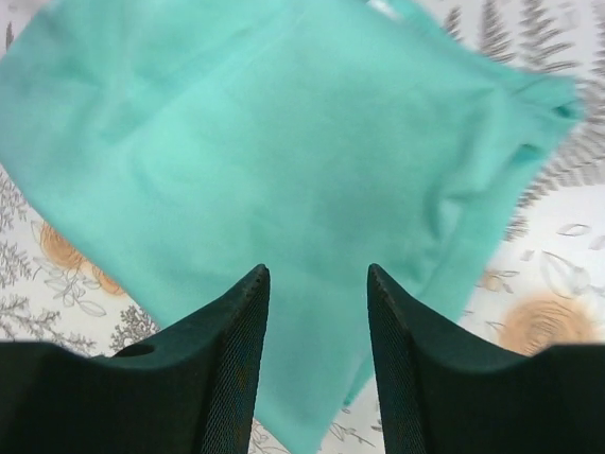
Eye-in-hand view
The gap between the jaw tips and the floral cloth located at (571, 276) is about 13.8cm.
